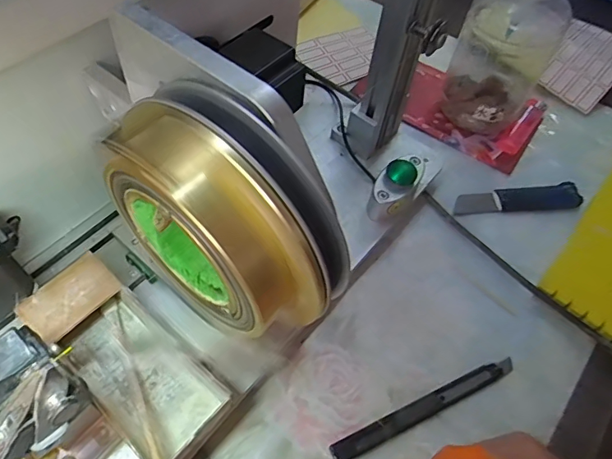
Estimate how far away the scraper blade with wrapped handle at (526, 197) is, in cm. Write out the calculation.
Edge pixels: (453, 208), (581, 194)
True size: about 10.7 cm
Size in the image = sqrt((581 - 453)^2 + (208 - 194)^2) = 129 px
Focal length: about 480 px
Distance from the camera = focal length * true size / size in the image = 480 * 10.7 / 129 = 39.8 cm
